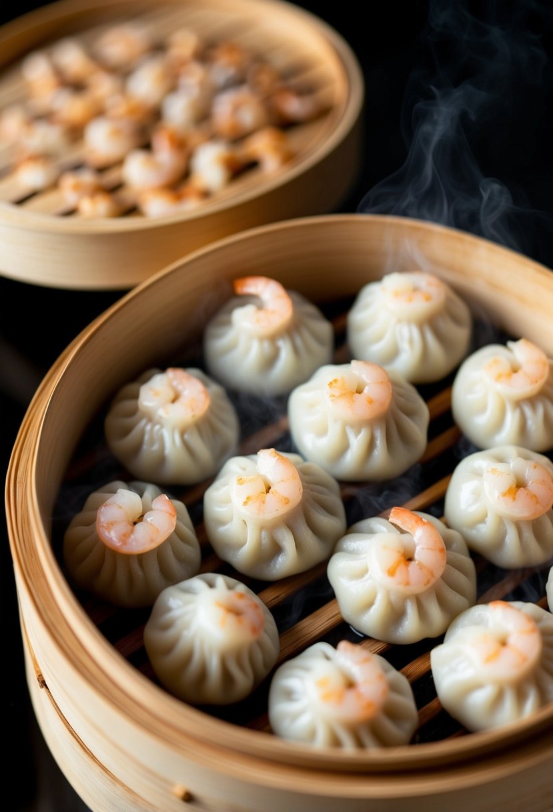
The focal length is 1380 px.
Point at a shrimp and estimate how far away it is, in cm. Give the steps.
Location: (410, 553)
Opposite edges: (410, 593), (411, 511)
Span in the image = sqrt((411 - 410)**2 + (593 - 511)**2) = 82 px
Physical span ~ 2.8 cm
Distance = focal length * physical span / span in the image = 1380 * 2.8 / 82 = 47.1 cm
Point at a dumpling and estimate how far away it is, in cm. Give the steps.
Location: (341, 698)
Opposite edges: (270, 688), (416, 710)
Span in the image = sqrt((416 - 270)**2 + (710 - 688)**2) = 148 px
Physical span ~ 4.7 cm
Distance = focal length * physical span / span in the image = 1380 * 4.7 / 148 = 43.8 cm
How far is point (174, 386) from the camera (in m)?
0.53
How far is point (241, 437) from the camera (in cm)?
55.3
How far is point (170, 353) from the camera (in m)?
0.57
